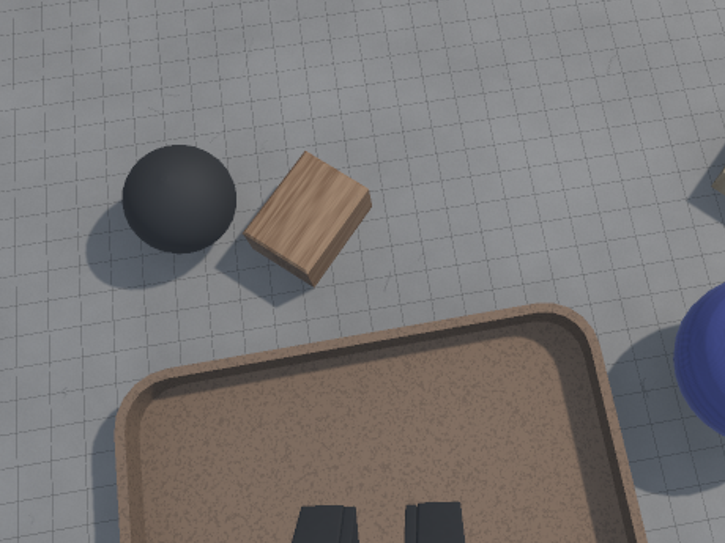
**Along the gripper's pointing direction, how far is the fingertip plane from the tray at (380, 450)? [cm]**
16.7 cm

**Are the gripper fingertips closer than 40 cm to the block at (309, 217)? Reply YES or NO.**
YES

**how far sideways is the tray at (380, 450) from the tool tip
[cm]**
left: 1.5 cm

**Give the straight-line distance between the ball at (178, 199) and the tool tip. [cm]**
22.6 cm

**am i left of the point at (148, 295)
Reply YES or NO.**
NO

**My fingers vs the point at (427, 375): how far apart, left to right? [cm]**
right: 0.3 cm

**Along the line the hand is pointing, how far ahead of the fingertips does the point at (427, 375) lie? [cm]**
18.7 cm

